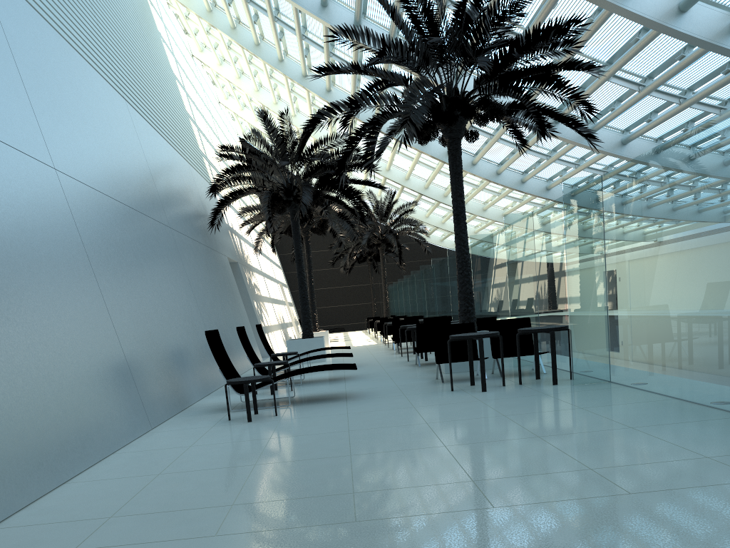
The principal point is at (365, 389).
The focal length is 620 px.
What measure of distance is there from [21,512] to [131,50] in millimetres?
13279

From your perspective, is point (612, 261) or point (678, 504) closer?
point (678, 504)

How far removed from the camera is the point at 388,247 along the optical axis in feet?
99.6

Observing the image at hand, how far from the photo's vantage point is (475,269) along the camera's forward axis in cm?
1358

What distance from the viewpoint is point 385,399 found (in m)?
8.47

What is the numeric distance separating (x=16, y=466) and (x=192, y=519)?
1.69m

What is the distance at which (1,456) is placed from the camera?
4.53 m

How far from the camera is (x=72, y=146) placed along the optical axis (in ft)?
26.8

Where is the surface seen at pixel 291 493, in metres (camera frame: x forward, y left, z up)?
(4.36, 0.51, -0.73)

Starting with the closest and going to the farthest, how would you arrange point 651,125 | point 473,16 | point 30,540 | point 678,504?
point 678,504 → point 30,540 → point 473,16 → point 651,125

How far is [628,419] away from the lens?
5.79m

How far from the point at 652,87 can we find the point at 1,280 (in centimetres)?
1321

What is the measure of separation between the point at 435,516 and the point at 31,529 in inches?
104

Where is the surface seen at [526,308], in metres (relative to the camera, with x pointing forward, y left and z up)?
(10.89, -2.83, 1.42)

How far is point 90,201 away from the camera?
26.9ft

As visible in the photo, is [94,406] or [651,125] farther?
[651,125]

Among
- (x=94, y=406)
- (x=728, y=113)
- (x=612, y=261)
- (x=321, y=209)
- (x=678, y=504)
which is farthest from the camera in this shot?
(x=321, y=209)

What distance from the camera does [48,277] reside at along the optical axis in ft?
20.5

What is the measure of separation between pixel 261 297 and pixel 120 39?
11510 mm

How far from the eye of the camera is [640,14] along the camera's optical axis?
1036 cm

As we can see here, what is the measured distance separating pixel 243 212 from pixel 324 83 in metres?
5.40

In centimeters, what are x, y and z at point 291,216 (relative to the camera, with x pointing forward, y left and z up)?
(1665, 198, 463)
